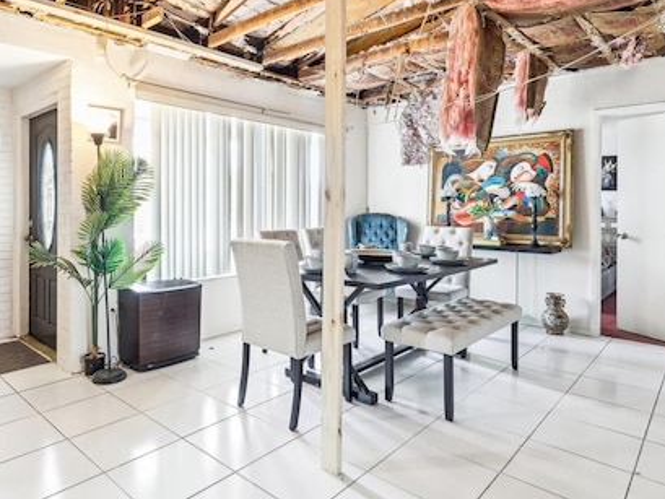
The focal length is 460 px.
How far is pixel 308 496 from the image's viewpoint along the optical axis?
2057 mm

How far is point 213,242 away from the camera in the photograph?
169 inches

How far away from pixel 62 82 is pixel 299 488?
318 cm

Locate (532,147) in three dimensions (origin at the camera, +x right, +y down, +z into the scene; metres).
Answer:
(2.03, -1.08, 5.00)

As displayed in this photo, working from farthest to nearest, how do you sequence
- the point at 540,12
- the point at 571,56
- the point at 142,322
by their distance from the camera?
the point at 571,56 → the point at 142,322 → the point at 540,12

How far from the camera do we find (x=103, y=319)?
3406 mm

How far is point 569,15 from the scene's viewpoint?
270cm

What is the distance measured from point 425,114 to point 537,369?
2.47 metres

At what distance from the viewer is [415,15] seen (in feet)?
10.3

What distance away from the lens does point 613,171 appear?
6867 millimetres

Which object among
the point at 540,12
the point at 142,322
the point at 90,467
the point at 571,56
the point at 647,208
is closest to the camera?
the point at 90,467

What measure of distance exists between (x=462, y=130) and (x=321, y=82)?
274 centimetres

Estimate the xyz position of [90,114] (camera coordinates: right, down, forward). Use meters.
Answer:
(-1.81, -1.01, 3.15)

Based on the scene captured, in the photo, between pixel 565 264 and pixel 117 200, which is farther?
pixel 565 264

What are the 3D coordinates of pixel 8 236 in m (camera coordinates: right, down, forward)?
(-3.03, -0.12, 3.91)

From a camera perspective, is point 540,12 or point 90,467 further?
point 540,12

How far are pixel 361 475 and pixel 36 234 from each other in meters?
3.43

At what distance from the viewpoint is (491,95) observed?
2.57m

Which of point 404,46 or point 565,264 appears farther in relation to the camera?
point 565,264

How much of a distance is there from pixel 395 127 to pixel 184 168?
3.01 m

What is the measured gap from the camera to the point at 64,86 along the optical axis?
3.15m

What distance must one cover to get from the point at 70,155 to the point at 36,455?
2019 mm

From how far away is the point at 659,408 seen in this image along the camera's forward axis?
319cm
